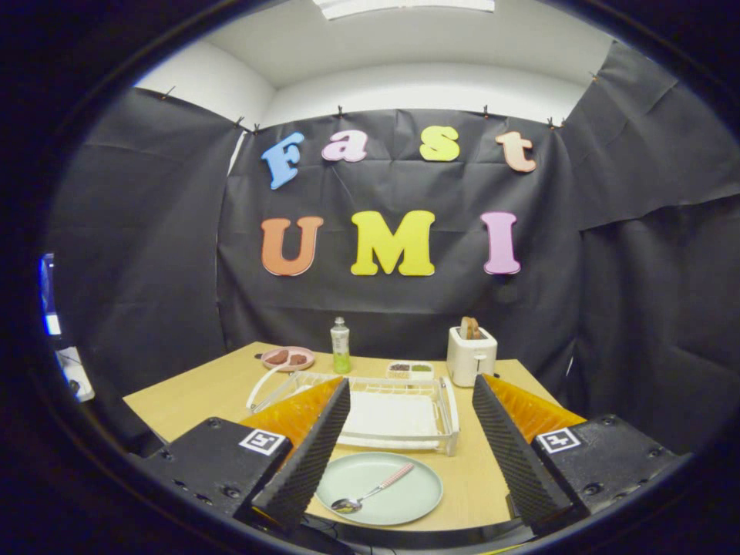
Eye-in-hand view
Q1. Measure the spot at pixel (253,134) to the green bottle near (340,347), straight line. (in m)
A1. 1.447 m

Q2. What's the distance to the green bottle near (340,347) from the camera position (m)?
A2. 0.766 m

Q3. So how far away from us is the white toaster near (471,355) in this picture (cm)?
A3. 61.6 cm

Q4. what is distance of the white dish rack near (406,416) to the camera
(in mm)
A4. 474 mm

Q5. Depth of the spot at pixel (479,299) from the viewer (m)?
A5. 0.954 m

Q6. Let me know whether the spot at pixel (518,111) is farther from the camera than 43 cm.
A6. Yes

